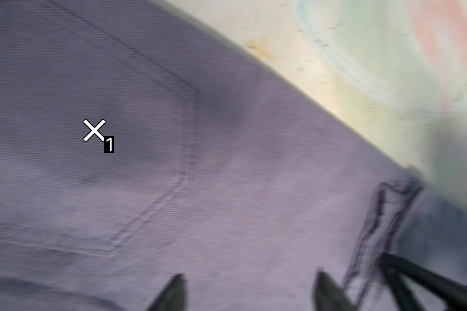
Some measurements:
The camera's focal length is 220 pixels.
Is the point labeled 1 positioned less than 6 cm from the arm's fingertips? Nope.
